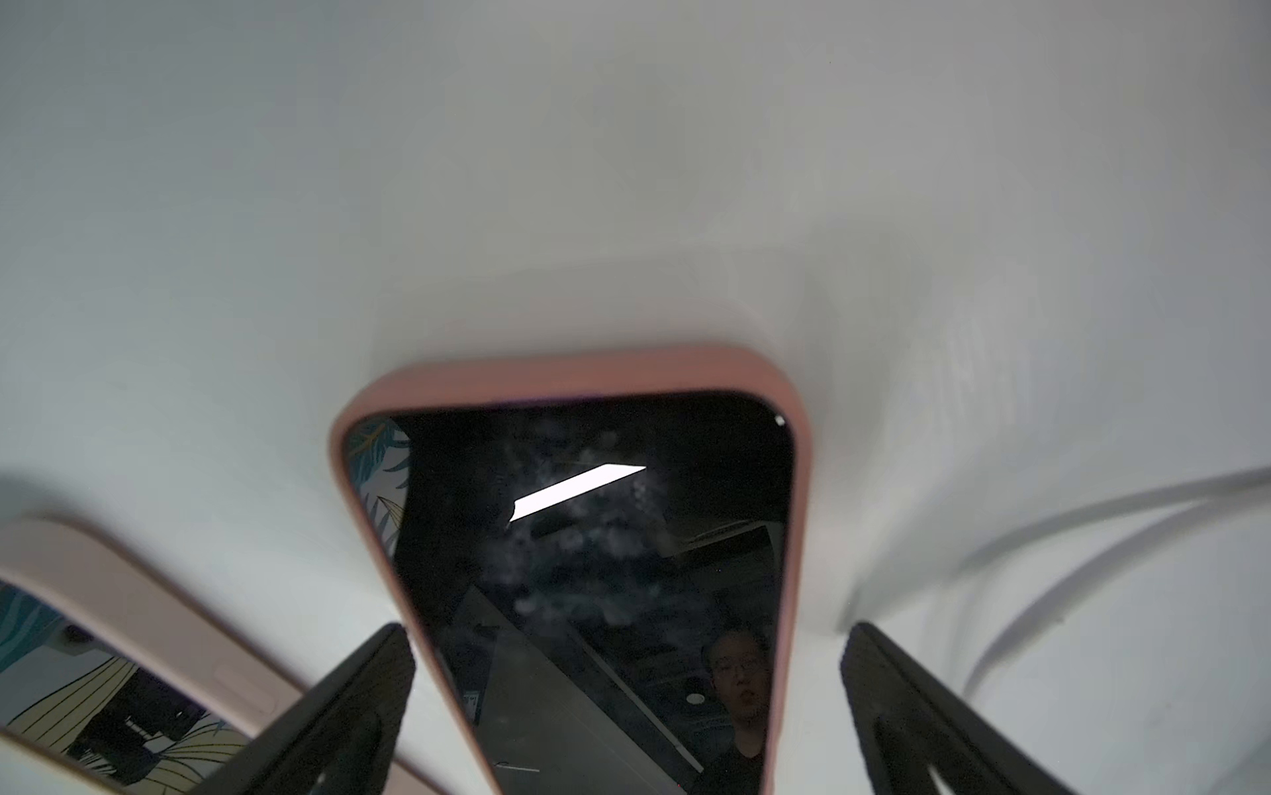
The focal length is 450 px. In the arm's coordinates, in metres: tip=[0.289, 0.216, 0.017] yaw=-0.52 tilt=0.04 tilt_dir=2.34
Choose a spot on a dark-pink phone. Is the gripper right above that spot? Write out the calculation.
Dark-pink phone: pixel (590, 551)
Going straight down, the gripper lands at: (628, 646)
Gap right in the image ≈ -0.007 m
Gap up in the image ≈ 0.027 m
Image right, in the arm's axes = (cos(yaw), sin(yaw)) = (cos(-0.52), sin(-0.52)) = (0.868, -0.497)
Image up, in the arm's axes = (-sin(yaw), cos(yaw)) = (0.497, 0.868)
Move = gap right × image right + gap up × image up = -0.007 × (0.868, -0.497) + 0.027 × (0.497, 0.868) = (0.007, 0.027) m
New position = tip + move = (0.289, 0.216) + (0.007, 0.027) = (0.296, 0.243) m
Length of the move = √(0.007² + 0.027²) = 0.028 m
Lined up (within 0.02 m)? 0.028 ≥ 0.02, so no
